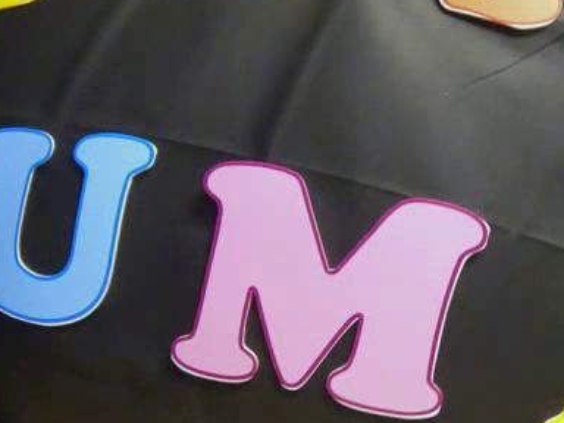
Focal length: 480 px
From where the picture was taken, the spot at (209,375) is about 0.587 m away.
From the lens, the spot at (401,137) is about 0.597 m away.
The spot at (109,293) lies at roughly 0.627 m from the camera.
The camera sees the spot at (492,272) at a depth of 0.546 m.
